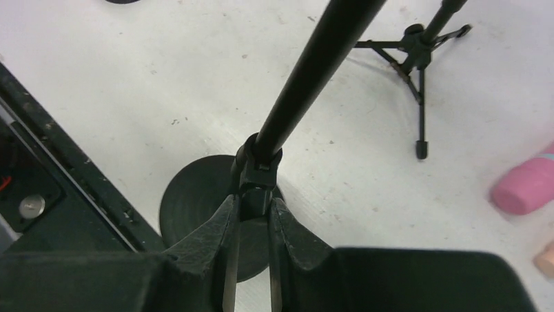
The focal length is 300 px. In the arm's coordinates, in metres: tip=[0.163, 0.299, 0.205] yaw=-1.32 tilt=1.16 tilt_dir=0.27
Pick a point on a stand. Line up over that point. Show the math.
Stand: pixel (421, 41)
Going straight down, the gripper lands at: (253, 201)
Offset right in the picture ≈ 0.171 m
Offset up in the picture ≈ 0.194 m
Picture right, in the arm's axes = (cos(yaw), sin(yaw)) = (cos(-1.32), sin(-1.32)) = (0.248, -0.969)
Picture up, in the arm's axes = (-sin(yaw), cos(yaw)) = (0.969, 0.248)
Move = offset right × picture right + offset up × picture up = 0.171 × (0.248, -0.969) + 0.194 × (0.969, 0.248) = (0.230, -0.118) m
Goal = tip + move = (0.163, 0.299) + (0.230, -0.118) = (0.393, 0.181) m
Length of the move = √(0.230² + (-0.118)²) = 0.259 m
Lined up before moving (within 0.02 m)? 0.259 ≥ 0.02, so no
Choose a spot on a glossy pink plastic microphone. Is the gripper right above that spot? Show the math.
Glossy pink plastic microphone: pixel (522, 192)
Going straight down, the gripper lands at: (253, 201)
Offset right in the picture ≈ 0.265 m
Offset up in the picture ≈ 0.033 m
Picture right, in the arm's axes = (cos(yaw), sin(yaw)) = (cos(-1.32), sin(-1.32)) = (0.248, -0.969)
Picture up, in the arm's axes = (-sin(yaw), cos(yaw)) = (0.969, 0.248)
Move = offset right × picture right + offset up × picture up = 0.265 × (0.248, -0.969) + 0.033 × (0.969, 0.248) = (0.098, -0.249) m
Goal = tip + move = (0.163, 0.299) + (0.098, -0.249) = (0.261, 0.050) m
Length of the move = √(0.098² + (-0.249)²) = 0.268 m
Lined up (within 0.02 m)? 0.268 ≥ 0.02, so no
